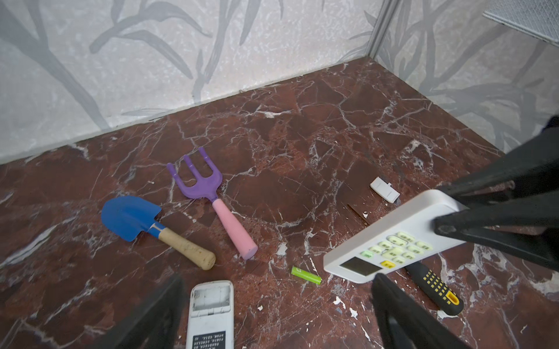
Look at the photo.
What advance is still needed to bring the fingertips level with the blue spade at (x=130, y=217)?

about 186 millimetres

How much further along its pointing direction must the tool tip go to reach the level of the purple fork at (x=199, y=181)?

about 250 millimetres

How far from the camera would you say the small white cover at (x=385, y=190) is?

about 375 millimetres

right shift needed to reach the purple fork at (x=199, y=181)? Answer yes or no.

no

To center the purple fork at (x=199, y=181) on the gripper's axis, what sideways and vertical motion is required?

left 138 millimetres, down 81 millimetres

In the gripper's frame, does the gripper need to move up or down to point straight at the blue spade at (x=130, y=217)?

down

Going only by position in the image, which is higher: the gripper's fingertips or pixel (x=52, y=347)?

the gripper's fingertips

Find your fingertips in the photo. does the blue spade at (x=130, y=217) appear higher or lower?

higher

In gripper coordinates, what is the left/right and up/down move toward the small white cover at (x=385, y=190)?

right 208 millimetres, down 106 millimetres

